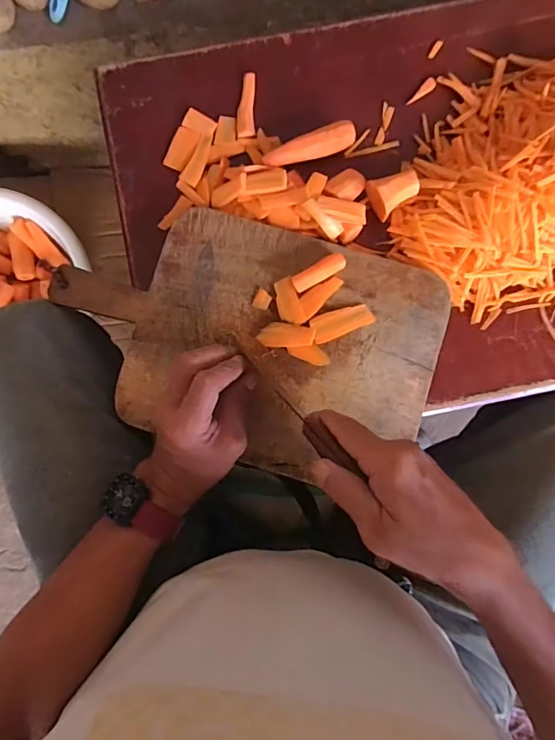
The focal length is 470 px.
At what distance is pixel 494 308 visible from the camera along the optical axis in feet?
1.672

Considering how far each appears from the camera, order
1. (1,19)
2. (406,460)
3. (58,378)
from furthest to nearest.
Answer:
(1,19)
(58,378)
(406,460)

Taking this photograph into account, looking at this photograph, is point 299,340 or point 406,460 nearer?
point 406,460

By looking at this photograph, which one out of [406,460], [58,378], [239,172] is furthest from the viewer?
[239,172]

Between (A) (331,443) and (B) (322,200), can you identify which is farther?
(B) (322,200)

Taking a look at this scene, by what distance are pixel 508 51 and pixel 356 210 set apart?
10.57 inches

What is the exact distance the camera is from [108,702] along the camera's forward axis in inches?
9.58

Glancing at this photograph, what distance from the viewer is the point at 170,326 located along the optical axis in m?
0.463

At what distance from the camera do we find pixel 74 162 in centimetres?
86.5

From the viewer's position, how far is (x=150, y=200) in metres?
0.491

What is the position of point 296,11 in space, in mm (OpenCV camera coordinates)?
(25, -479, 603)

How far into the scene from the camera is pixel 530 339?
0.509 m

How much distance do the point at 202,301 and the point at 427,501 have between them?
0.273 meters

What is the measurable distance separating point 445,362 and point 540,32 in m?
0.389

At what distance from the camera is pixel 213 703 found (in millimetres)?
242

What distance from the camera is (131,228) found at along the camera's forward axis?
0.492 metres

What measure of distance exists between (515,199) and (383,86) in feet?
0.635

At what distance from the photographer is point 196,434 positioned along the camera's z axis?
1.194 feet

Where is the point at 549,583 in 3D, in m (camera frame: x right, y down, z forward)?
(0.261, 0.203, 0.481)

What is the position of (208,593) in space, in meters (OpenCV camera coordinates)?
(-0.051, 0.160, 0.347)

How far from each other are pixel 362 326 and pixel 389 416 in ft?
0.301

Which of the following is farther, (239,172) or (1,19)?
(1,19)

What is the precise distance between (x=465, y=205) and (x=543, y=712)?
1.369 feet
